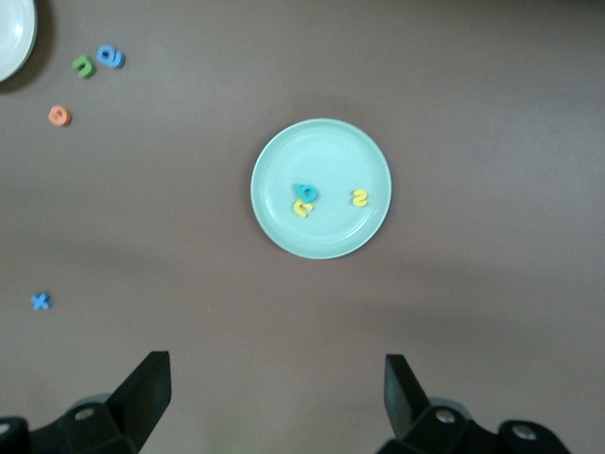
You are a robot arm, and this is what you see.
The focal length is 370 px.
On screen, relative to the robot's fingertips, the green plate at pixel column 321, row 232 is higher.
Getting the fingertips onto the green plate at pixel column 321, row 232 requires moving 40 millimetres to the right, 9 millimetres up and 390 millimetres forward.
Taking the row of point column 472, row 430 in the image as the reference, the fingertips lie above it.
